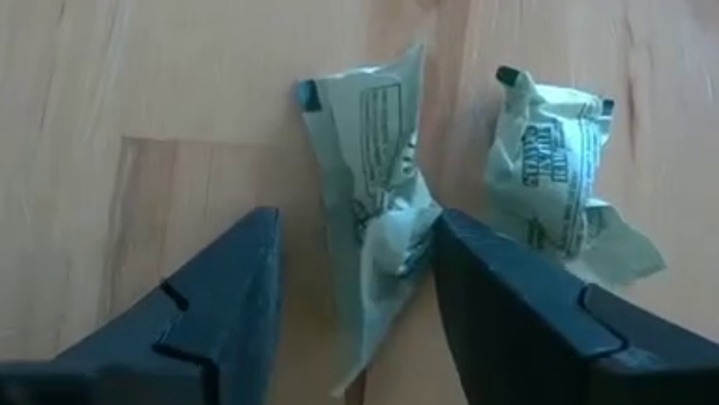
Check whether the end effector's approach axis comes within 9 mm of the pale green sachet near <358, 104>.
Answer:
no
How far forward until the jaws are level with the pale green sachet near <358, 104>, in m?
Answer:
0.011
